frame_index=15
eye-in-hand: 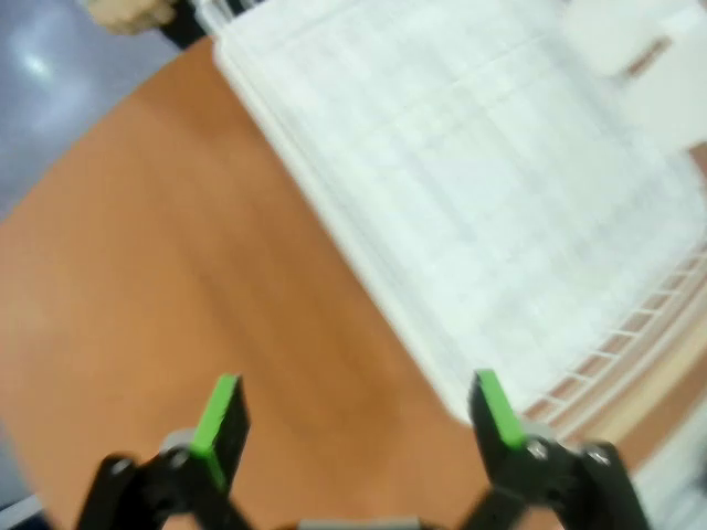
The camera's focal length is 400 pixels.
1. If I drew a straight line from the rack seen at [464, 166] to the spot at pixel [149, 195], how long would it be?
around 276 millimeters
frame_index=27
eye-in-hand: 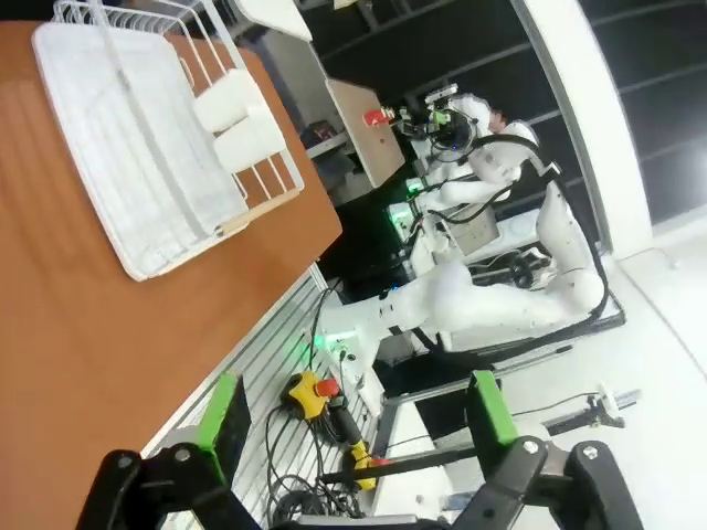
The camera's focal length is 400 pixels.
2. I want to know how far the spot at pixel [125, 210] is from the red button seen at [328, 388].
around 514 millimeters
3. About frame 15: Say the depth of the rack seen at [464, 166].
around 317 millimeters
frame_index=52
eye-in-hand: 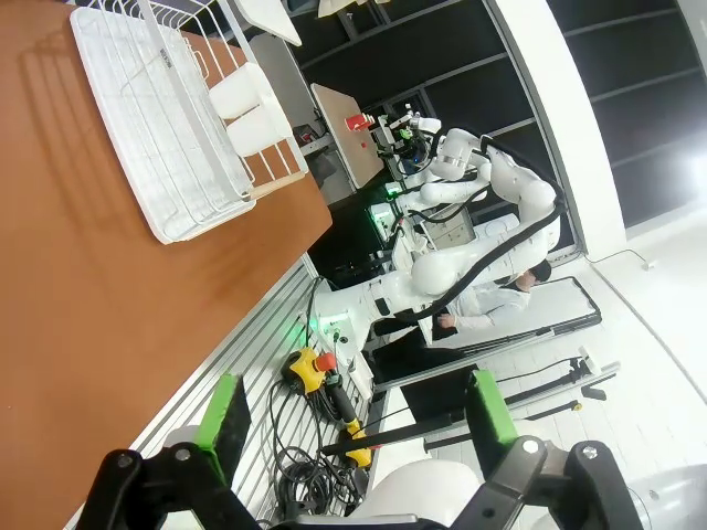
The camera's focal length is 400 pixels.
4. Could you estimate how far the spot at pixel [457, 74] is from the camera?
around 4053 millimeters
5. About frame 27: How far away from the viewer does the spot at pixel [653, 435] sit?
around 1983 millimeters
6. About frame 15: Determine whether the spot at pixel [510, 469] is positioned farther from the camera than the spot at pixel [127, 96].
no
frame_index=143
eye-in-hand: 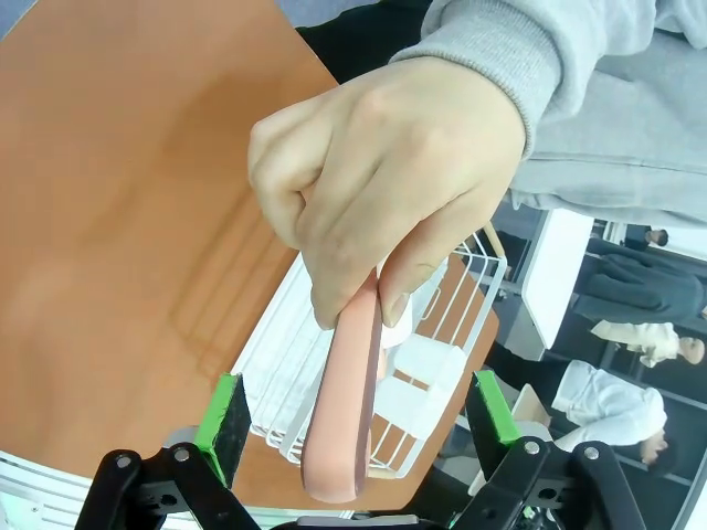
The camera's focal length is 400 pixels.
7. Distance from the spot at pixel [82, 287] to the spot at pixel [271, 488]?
around 439 millimeters
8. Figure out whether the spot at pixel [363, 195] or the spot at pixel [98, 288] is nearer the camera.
the spot at pixel [363, 195]
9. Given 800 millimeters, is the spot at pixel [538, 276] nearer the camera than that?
no
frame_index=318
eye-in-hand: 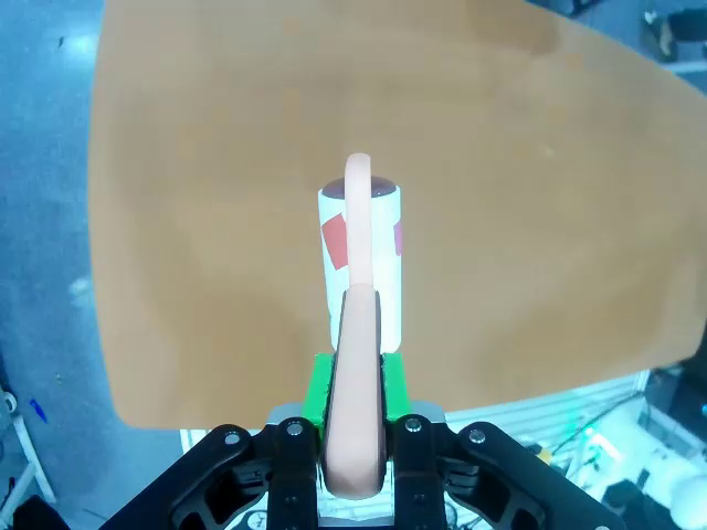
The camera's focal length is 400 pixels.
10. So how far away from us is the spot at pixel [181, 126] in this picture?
around 391 millimeters
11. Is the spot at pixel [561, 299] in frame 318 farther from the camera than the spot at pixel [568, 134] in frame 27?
no
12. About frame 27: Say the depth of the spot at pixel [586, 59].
around 3234 millimeters
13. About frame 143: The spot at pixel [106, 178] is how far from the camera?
around 330 millimeters
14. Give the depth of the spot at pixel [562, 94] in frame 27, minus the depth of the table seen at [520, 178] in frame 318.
3032 millimeters
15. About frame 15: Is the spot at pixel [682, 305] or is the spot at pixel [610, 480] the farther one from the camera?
the spot at pixel [682, 305]
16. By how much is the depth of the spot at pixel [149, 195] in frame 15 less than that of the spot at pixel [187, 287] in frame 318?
103 millimeters
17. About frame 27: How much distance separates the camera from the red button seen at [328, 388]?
around 786 millimeters
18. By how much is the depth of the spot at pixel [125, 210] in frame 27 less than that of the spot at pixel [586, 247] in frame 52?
3699 millimeters
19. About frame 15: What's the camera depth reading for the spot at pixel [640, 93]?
around 228 millimeters
